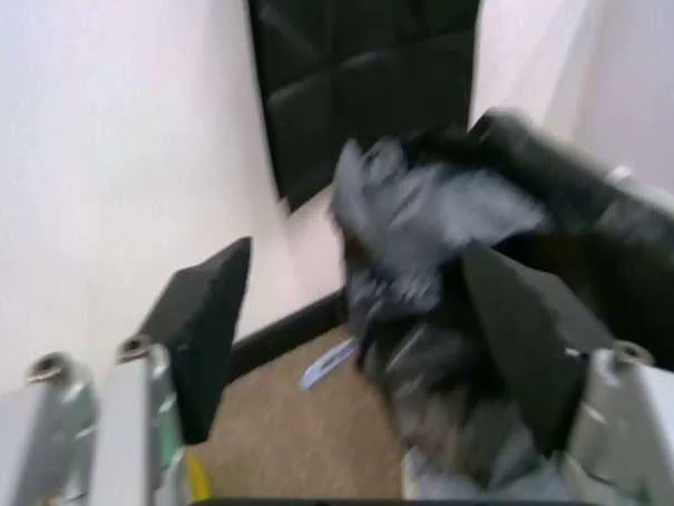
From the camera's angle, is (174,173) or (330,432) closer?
(174,173)

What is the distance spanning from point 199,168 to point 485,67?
0.447 meters

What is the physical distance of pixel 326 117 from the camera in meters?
0.444

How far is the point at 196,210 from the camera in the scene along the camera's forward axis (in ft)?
1.443

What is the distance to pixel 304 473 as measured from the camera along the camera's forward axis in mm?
467

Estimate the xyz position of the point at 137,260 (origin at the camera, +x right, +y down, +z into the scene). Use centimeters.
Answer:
(-23.7, 0.7, 42.0)

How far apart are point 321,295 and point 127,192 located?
1.047 feet

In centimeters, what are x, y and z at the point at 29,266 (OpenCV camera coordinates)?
(-32.0, 1.1, 36.2)

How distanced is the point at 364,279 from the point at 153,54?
27.8 cm

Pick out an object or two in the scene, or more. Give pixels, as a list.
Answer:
- bag [441,269]

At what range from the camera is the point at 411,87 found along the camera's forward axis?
48.1 centimetres

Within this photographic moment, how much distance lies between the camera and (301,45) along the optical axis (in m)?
0.396

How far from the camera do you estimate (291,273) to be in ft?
1.829

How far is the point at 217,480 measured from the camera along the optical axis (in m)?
0.466

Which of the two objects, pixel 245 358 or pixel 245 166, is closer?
pixel 245 166

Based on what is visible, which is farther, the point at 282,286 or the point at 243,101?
the point at 282,286

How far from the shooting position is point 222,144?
426mm

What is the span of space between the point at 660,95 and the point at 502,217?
588 millimetres
